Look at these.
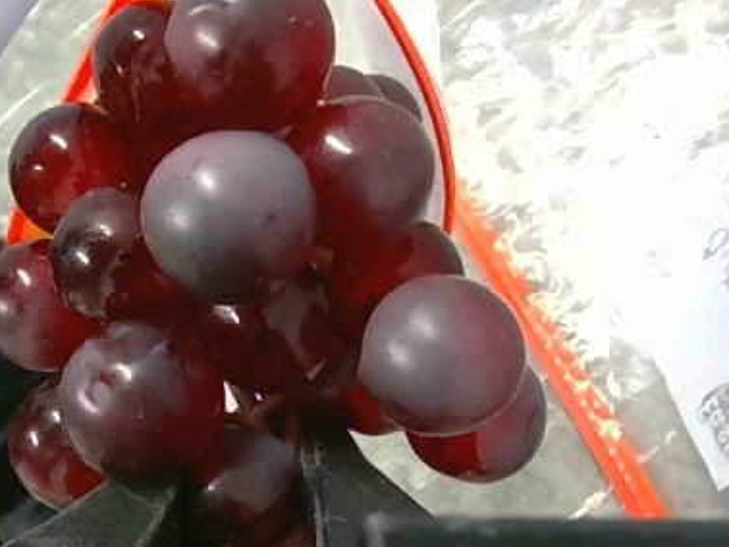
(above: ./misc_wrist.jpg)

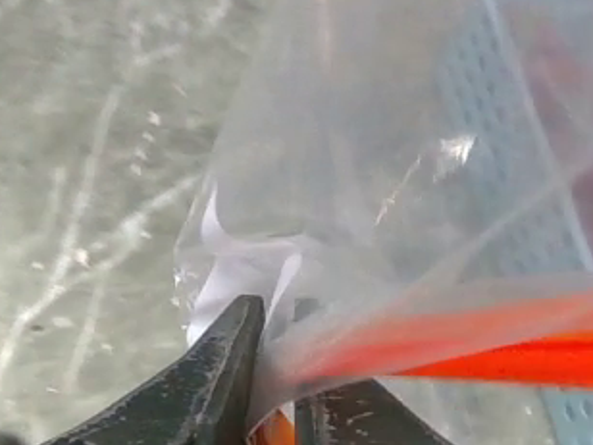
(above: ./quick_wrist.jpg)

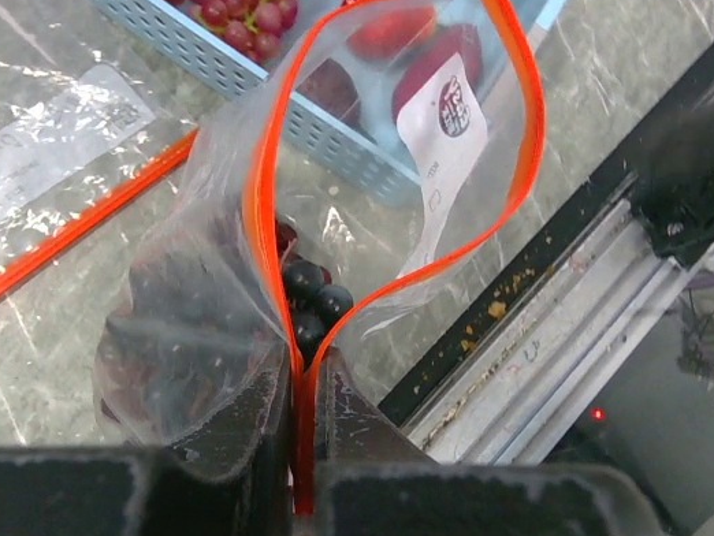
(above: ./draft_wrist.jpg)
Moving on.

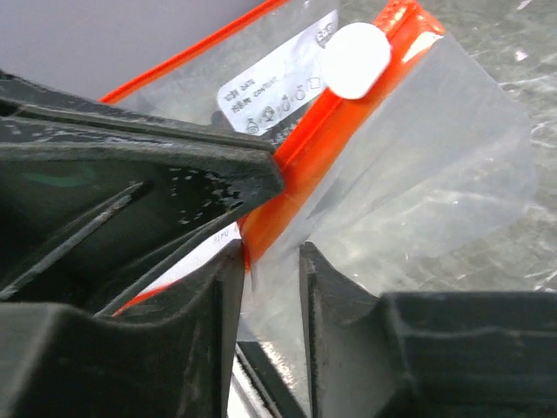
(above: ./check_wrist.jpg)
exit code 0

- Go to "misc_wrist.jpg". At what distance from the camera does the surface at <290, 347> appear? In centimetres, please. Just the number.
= 10.4
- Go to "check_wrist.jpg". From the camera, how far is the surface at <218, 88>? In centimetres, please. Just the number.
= 28.7
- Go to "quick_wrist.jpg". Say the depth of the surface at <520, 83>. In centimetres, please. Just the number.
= 43.4
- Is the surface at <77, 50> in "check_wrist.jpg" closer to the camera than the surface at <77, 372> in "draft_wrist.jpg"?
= No.
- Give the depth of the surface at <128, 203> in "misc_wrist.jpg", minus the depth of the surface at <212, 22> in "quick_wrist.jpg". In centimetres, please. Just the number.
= -32.3
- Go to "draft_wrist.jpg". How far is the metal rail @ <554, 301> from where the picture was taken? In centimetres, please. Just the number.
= 42.6
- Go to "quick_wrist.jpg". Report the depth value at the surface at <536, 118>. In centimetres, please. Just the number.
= 42.9
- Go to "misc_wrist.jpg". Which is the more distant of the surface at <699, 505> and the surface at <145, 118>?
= surface at <699, 505>
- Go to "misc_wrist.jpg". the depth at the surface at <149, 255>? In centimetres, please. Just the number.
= 9.7
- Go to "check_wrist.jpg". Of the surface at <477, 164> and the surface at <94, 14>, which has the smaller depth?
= surface at <477, 164>
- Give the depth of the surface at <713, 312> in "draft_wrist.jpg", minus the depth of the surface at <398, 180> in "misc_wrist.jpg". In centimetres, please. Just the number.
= 85.3
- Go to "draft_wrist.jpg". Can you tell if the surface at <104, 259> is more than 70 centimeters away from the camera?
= No.
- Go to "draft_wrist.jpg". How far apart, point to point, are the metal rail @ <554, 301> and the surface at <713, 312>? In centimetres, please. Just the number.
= 70.4
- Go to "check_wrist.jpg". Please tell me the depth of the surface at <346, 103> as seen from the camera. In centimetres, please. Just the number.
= 8.5
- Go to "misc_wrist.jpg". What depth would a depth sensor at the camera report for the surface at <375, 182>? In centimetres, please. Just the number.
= 9.7
